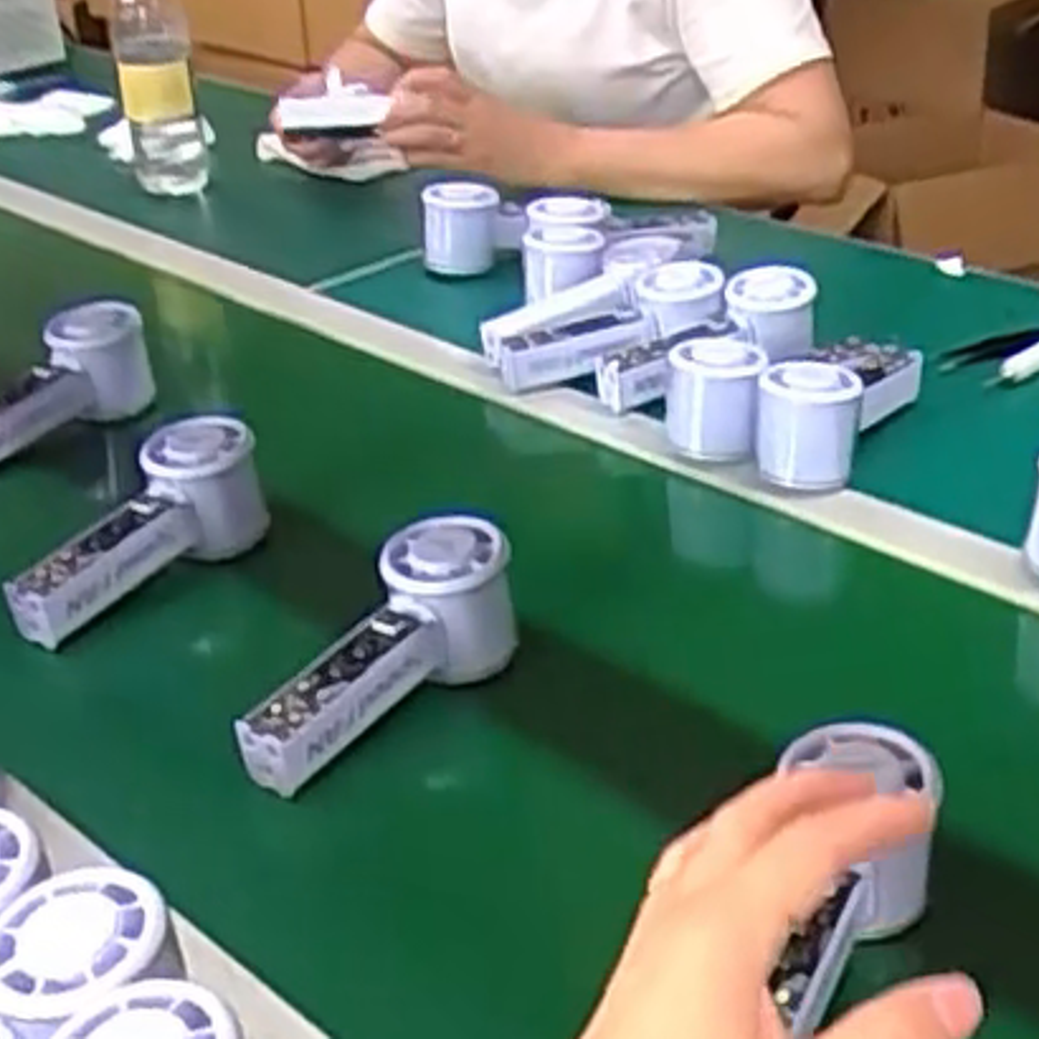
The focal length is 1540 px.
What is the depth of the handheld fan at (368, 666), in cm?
68.0
